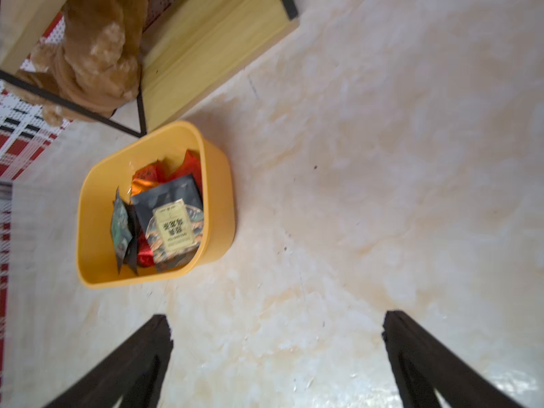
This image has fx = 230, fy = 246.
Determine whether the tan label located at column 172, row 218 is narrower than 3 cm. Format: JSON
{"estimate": false}
